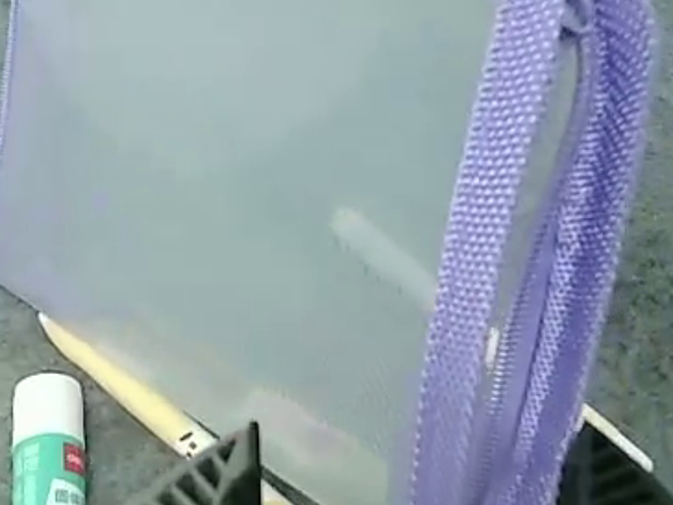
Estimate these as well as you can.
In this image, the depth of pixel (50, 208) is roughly 9.7 in.
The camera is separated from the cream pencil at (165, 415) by 9.9 in.
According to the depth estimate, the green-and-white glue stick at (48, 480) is 8.6 in from the camera.
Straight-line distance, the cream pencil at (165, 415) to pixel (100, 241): 2.3 in.
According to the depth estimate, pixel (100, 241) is 9.2 in from the camera.
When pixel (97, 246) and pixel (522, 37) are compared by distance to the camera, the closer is pixel (522, 37).
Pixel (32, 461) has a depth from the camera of 8.8 in.
